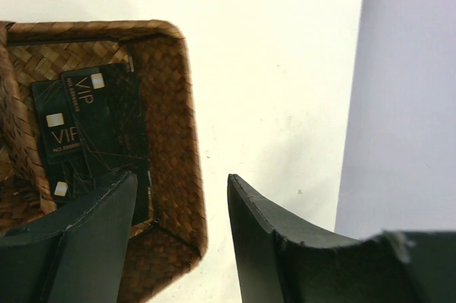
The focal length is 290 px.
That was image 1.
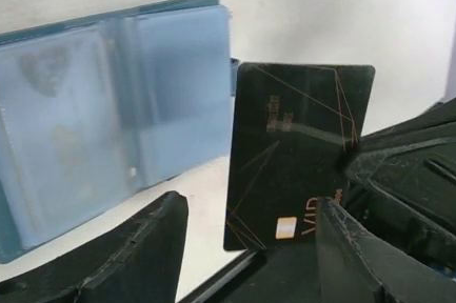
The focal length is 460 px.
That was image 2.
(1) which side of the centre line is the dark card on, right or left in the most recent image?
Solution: right
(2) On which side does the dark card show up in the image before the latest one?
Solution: left
